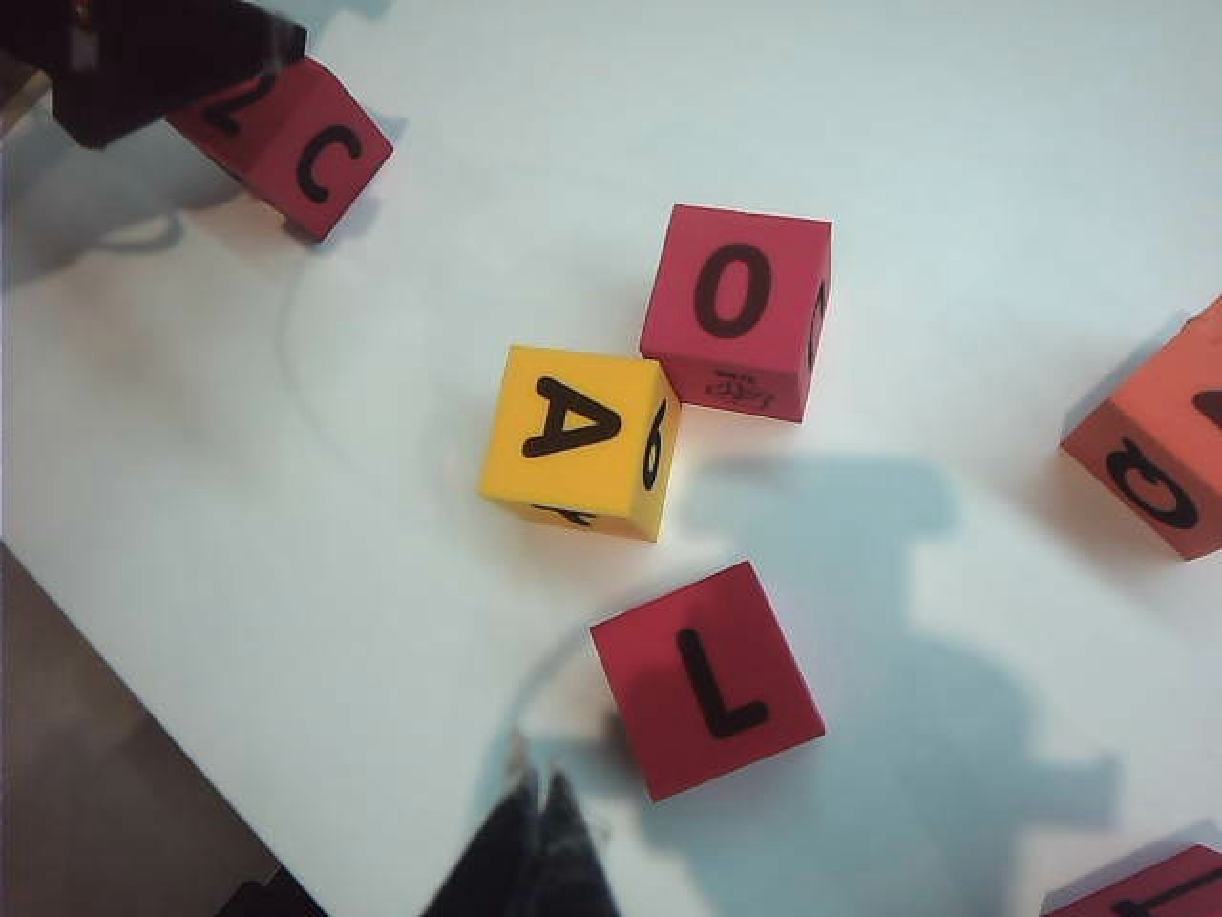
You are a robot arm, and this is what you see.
If an outpainting tool extended the scene outward past the yellow block near [587, 421], away from the orange block near [1152, 440], which border would grow, left or right?
left
If a tool sweeps the orange block near [1152, 440] rightward in the camera image, does the orange block near [1152, 440] get closer to the red cube near [291, 132]?
no
Would swinging the camera left bring the red cube near [291, 132] closer to the middle of the image?
yes
